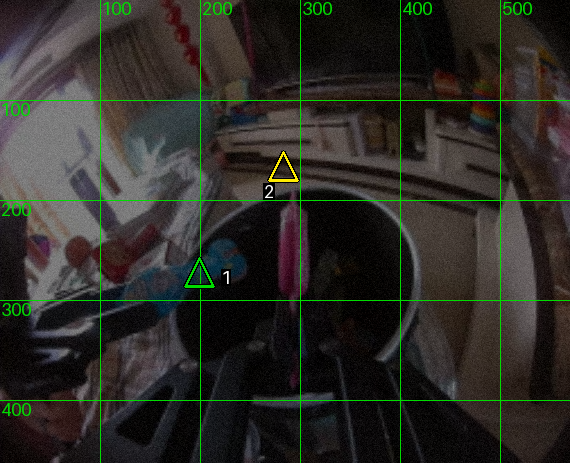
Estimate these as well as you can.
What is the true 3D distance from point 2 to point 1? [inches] 52.8in.
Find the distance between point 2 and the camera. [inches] 54.4in.
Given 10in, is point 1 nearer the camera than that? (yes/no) Yes.
